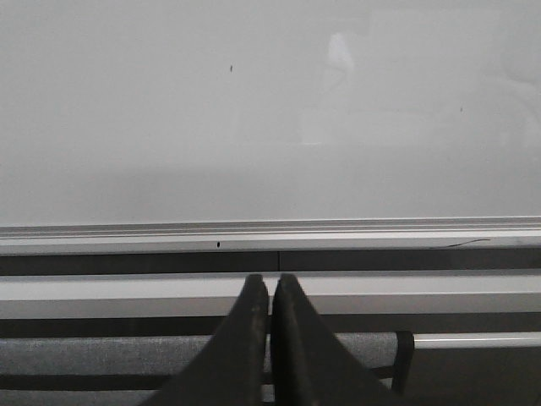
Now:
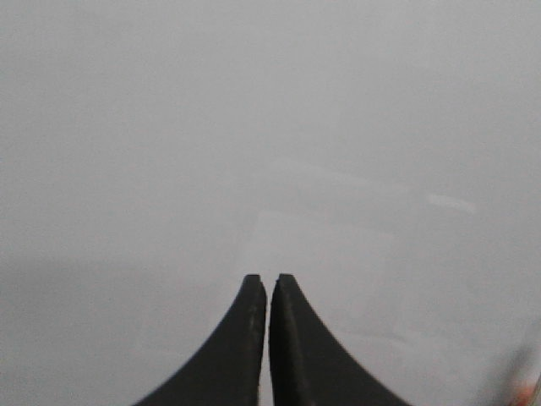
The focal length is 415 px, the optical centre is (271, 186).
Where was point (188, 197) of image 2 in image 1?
out of view
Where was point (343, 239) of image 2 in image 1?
out of view
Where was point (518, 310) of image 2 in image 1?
out of view
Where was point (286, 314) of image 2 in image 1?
on the gripper
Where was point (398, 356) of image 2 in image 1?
out of view
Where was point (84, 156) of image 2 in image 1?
out of view
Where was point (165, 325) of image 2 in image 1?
out of view
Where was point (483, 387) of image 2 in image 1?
out of view
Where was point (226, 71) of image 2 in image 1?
out of view
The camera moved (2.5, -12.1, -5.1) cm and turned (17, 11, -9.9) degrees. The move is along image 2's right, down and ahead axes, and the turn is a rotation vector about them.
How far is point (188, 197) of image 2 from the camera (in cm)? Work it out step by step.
Match in image 1: out of view, so can't triangulate
Depth ≈ 20.1 cm
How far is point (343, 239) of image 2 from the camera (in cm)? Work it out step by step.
Match in image 1: out of view, so can't triangulate
Depth ≈ 21.5 cm
